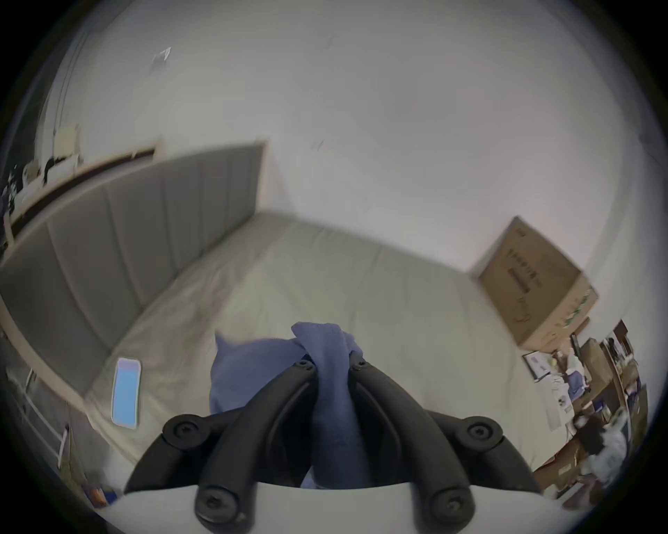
<question>How far does the camera sit from point (325, 291) in centimetres?</question>
<answer>67.3</answer>
<question>Tell me how far into the scene point (239, 334) sits, measured from the camera. I need it in centimetres.</question>
<answer>45.4</answer>
<question>Estimate how far from the lens point (175, 276) is. I need it in centimetres.</question>
<answer>49.4</answer>
<question>At what distance from the camera does point (473, 183) appear in centimetres?</question>
<answer>83.7</answer>
<question>Of point (480, 404) and point (285, 162), which one is farther from the camera?</question>
<answer>point (285, 162)</answer>
<question>Measure the straight-line distance from point (473, 183) to point (285, 162). I need it in centimetres.</question>
<answer>101.7</answer>
<question>How far does point (225, 179) lie from the point of view of this shot in centimetres?</question>
<answer>62.6</answer>
